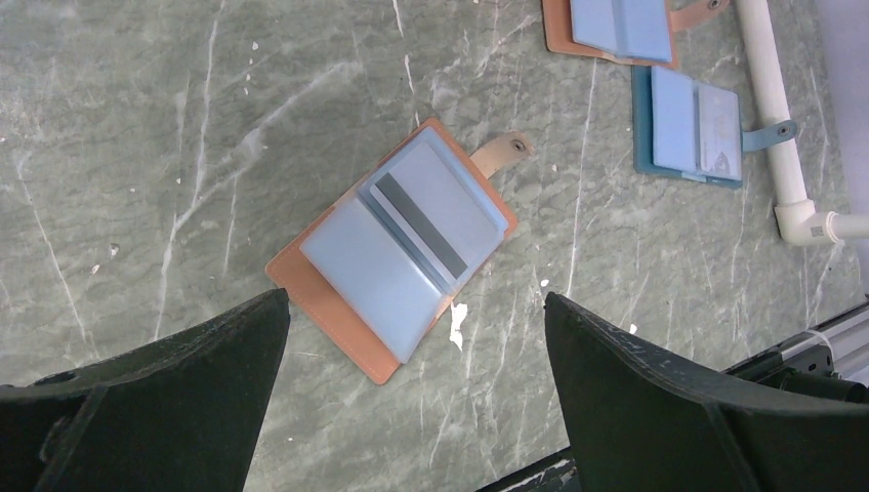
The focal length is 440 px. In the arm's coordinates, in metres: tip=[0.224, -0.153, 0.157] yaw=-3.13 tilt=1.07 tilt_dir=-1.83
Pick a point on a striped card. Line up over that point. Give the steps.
Striped card: pixel (430, 210)
Spot straight below the gripper: (327, 300)
Gap right in the image ≈ 0.067 m
Gap up in the image ≈ 0.060 m
Image right, in the arm's axes = (cos(yaw), sin(yaw)) = (cos(-3.13), sin(-3.13)) = (-1.000, -0.012)
Image up, in the arm's axes = (-sin(yaw), cos(yaw)) = (0.012, -1.000)
Move = gap right * image right + gap up * image up = 0.067 * (-1.000, -0.012) + 0.060 * (0.012, -1.000) = (-0.066, -0.061) m
Target = tip + move = (0.224, -0.153) + (-0.066, -0.061) = (0.158, -0.214) m
Length of the move = sqrt((-0.066)^2 + (-0.061)^2) = 0.090 m
Lined up to begin with (within 0.02 m)? 0.090 >= 0.02, so no
